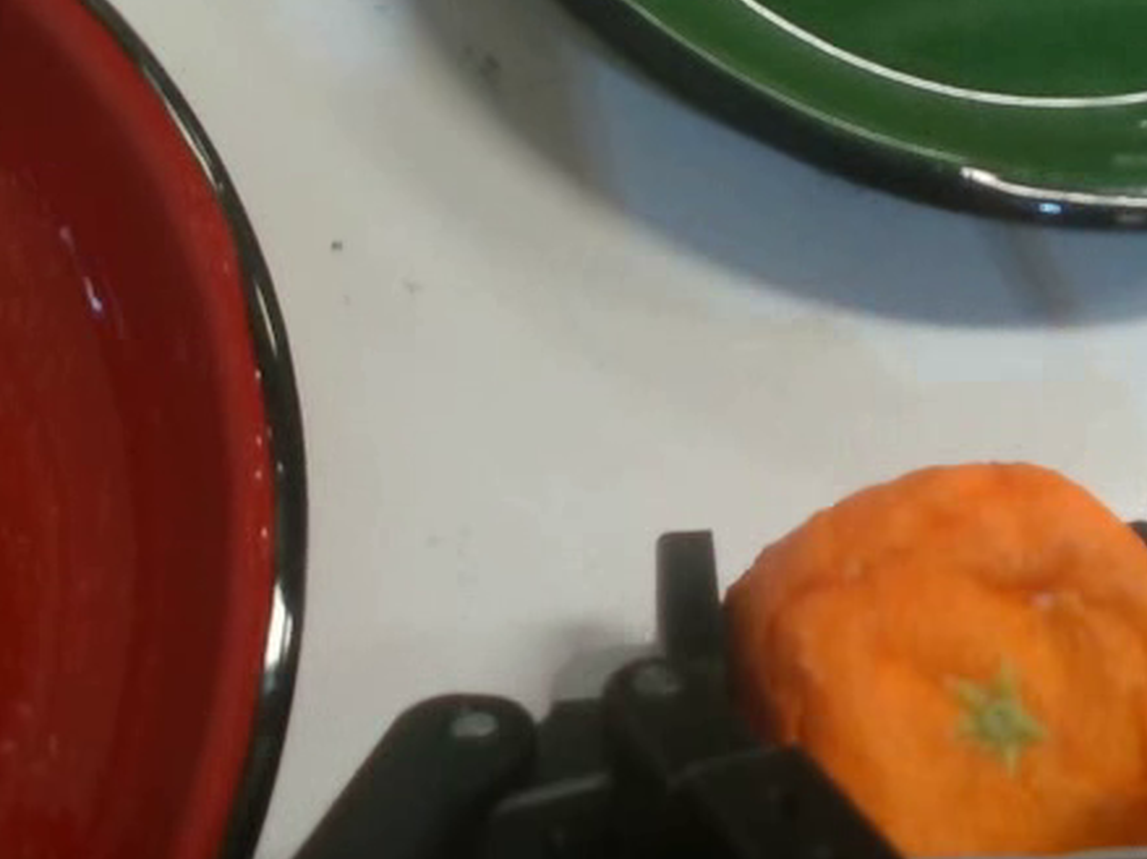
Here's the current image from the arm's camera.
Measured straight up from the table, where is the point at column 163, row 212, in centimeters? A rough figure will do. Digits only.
3

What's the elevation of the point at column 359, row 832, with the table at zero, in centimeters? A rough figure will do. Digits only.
10

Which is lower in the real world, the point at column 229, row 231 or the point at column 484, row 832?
point at column 229, row 231

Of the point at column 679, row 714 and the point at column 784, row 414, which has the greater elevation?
point at column 679, row 714

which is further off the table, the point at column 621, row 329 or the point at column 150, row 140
point at column 150, row 140

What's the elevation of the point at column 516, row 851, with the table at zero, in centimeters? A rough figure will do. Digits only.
9

